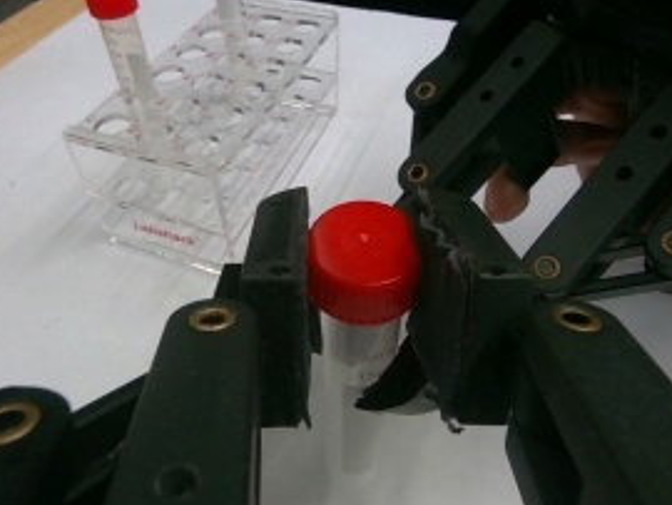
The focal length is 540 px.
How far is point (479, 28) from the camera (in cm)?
13.4
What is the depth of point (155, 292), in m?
0.273
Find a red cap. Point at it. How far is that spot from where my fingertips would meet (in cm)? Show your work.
Where the fingertips would meet: pixel (357, 253), depth ≈ 11.4 cm
Red cap: pixel (359, 247), depth ≈ 8.7 cm
Forward = object depth − fingertip depth = 8.7 − 11.4 = -2.7 cm
Right of the fingertips ≈ -0.2 cm
Down from the fingertips ≈ -0.3 cm
Straight-line distance = √(forward² + right² + down²) = √((-2.7)² + (-0.2)² + (-0.3)²) = 2.7 cm
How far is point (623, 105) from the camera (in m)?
0.149
